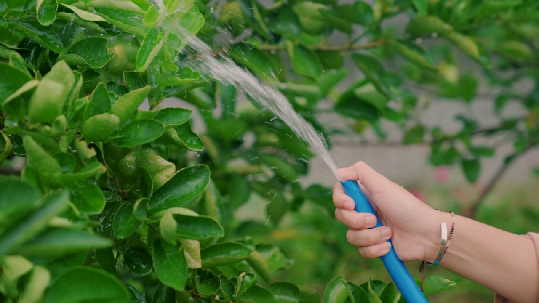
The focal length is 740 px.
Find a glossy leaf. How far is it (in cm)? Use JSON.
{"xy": [63, 243], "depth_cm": 78.8}
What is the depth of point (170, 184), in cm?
98.0
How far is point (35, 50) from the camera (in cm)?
105.1
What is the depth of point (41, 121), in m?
0.88
